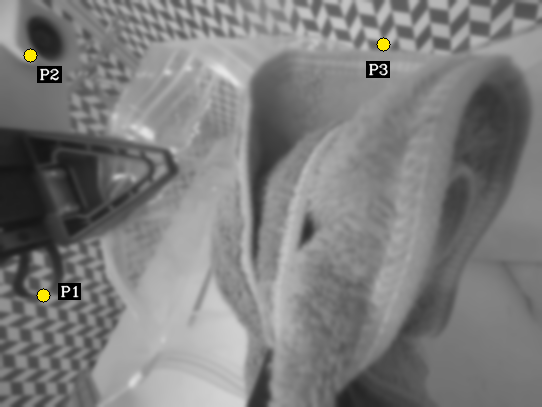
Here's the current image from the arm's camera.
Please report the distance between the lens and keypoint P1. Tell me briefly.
About 50.2 cm.
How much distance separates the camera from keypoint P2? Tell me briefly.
Estimated at 13.2 cm.
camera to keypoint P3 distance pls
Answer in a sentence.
That's 38.8 cm.
